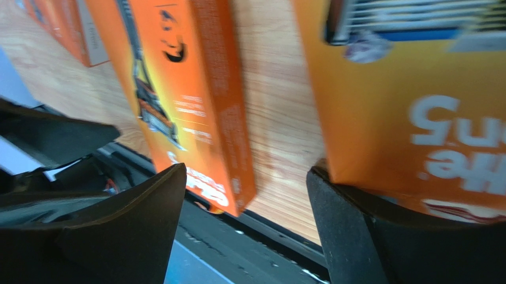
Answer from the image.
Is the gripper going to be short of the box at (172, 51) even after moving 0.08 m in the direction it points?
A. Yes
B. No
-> B
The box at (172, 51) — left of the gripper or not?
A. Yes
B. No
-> A
